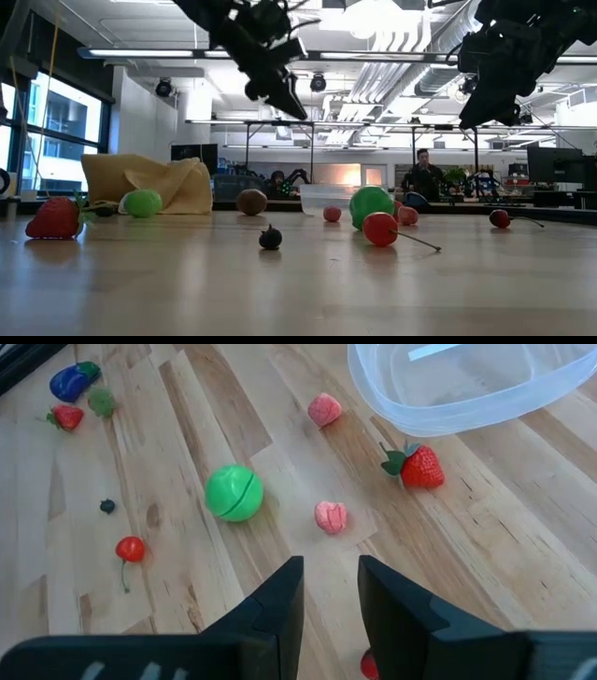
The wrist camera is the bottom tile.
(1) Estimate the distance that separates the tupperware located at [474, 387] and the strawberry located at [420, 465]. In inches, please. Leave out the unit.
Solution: 3.8
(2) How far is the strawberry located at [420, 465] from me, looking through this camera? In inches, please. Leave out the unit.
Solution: 9.2
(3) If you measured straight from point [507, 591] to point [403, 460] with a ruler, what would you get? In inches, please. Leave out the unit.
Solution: 4.5
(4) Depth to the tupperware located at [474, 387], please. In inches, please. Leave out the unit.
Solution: 10.4
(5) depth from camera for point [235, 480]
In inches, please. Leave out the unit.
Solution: 10.3
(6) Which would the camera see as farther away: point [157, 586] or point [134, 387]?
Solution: point [134, 387]
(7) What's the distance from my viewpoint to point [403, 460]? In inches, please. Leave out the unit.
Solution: 9.4
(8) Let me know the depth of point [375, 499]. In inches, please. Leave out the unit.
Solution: 10.3
